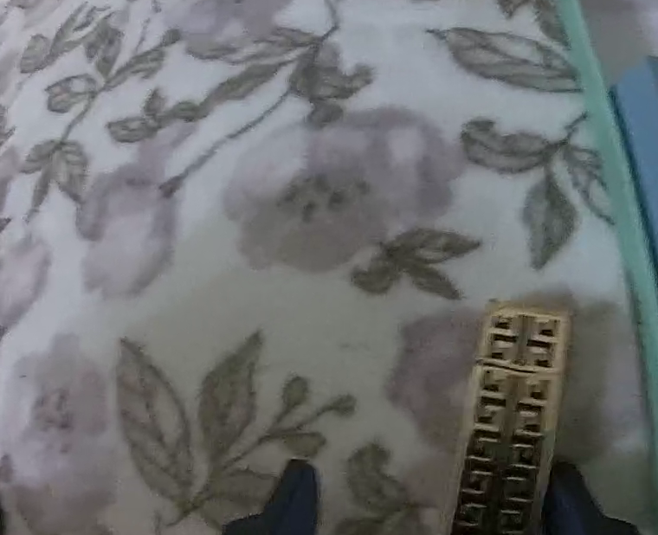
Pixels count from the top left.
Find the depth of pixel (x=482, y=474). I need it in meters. ~0.101 m
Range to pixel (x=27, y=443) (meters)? ~0.167 m
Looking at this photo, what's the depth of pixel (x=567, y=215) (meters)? ~0.135 m
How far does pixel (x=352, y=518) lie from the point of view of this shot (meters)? ~0.121 m
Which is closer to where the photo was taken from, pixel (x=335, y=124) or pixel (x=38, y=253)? Pixel (x=335, y=124)
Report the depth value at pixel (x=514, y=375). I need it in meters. ~0.109 m
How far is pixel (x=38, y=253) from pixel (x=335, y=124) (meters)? ~0.134 m
